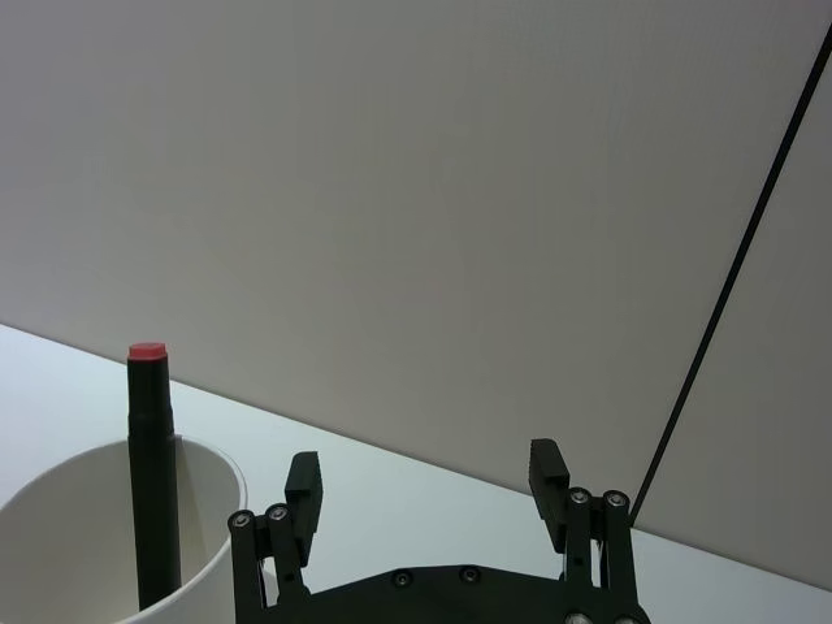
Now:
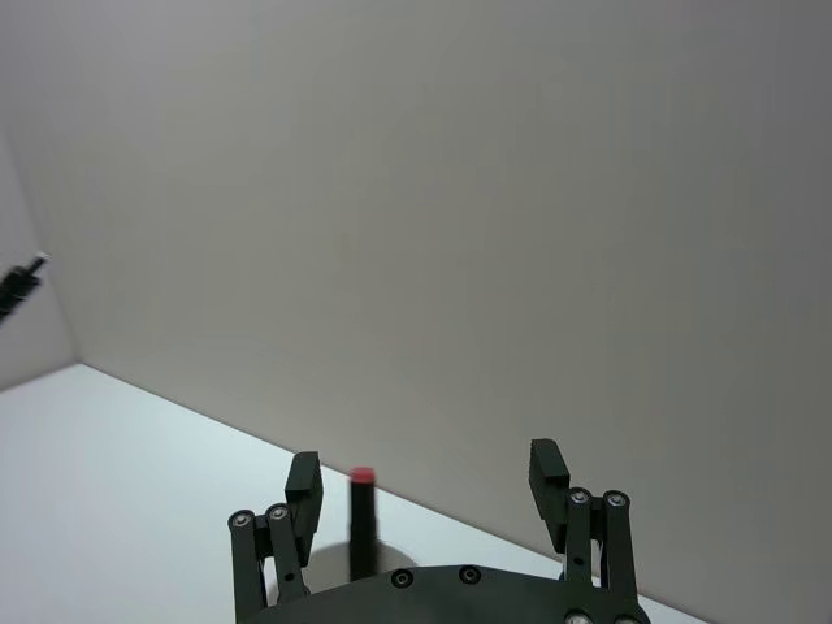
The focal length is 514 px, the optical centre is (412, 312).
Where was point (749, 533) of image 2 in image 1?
[584, 410]
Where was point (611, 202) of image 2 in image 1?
[479, 29]
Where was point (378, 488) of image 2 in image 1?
[202, 389]
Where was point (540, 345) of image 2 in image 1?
[388, 212]
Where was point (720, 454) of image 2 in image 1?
[567, 331]
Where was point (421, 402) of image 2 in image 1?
[250, 285]
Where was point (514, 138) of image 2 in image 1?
out of view
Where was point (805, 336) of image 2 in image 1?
[662, 199]
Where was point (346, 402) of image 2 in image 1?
[158, 289]
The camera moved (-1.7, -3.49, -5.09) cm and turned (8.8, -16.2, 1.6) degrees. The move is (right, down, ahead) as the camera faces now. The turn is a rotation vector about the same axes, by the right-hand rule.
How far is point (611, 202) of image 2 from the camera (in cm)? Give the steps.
In image 1: (479, 29)
Lens distortion: small
With the camera's turn undone = (479, 29) rotated by (-8.8, 16.2, -1.6) degrees = (619, 104)
Disparity in y = 104 - 202 = -98 px
Pixels from centre = 104 - 312 = -208 px
Depth = (focal length × move down - pixels from centre × move ahead) / disparity = (514 × (-3.49) - (-208) × (-5.09)) / (-98) = (-1793.86 - 1058.72) / (-98) = -2852.58 / (-98) = 29.1 cm
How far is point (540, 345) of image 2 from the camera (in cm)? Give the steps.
In image 1: (388, 212)
Lens distortion: small
With the camera's turn undone = (388, 212) rotated by (-8.8, 16.2, -1.6) degrees = (533, 290)
Disparity in y = 290 - 345 = -55 px
Pixels from centre = 290 - 312 = -22 px
Depth = (focal length × move down - pixels from centre × move ahead) / disparity = (514 × (-3.49) - (-22) × (-5.09)) / (-55) = (-1793.86 - 111.98) / (-55) = -1905.84 / (-55) = 34.7 cm
